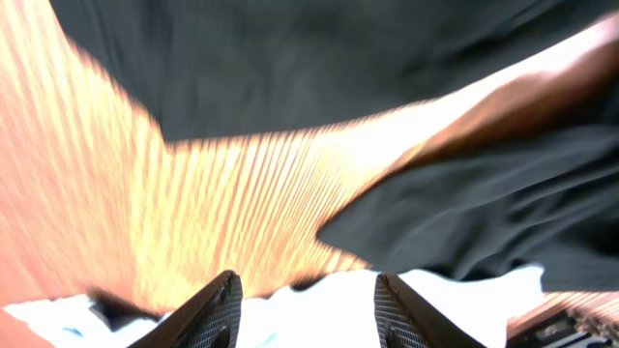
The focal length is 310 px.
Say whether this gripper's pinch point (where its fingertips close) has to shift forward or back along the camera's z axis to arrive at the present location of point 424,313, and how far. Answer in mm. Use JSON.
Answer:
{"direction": "back", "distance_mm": 29}

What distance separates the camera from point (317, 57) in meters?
0.160

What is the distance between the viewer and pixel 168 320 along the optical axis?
6.3 cm

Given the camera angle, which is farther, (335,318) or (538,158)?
(335,318)

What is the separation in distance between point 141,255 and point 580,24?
0.353 metres

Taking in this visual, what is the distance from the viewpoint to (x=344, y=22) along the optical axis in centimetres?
14.8

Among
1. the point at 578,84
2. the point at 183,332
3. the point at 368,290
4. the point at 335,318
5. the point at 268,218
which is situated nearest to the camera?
the point at 183,332

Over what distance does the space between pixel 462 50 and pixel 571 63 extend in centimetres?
5.2

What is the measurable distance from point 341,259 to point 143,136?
0.177 meters

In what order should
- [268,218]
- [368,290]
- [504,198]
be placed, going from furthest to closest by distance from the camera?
[368,290] > [268,218] > [504,198]

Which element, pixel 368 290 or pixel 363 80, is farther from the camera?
pixel 368 290

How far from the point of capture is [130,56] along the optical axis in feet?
0.561

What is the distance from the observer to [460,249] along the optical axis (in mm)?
229

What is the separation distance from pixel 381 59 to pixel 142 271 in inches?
11.94

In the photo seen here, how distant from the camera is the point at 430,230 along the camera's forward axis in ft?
0.729

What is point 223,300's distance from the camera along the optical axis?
0.079m

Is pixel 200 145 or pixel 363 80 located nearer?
pixel 363 80

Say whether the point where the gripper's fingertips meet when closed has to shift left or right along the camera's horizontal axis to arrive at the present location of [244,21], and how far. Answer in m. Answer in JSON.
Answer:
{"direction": "left", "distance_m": 0.030}

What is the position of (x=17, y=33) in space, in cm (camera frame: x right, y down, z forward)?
(-16.1, -7.8, 17.4)

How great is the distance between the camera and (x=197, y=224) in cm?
25.9

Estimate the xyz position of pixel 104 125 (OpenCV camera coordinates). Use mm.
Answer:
(-134, -32, 207)

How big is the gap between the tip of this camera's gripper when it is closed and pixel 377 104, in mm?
113

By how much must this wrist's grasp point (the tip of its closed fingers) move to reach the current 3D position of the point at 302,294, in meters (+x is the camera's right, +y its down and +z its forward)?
(-0.004, 0.083, 0.208)

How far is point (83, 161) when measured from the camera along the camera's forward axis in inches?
9.12

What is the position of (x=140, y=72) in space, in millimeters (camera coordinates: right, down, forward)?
(-94, -57, 177)

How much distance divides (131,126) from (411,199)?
7.52 inches

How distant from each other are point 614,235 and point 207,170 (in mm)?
272
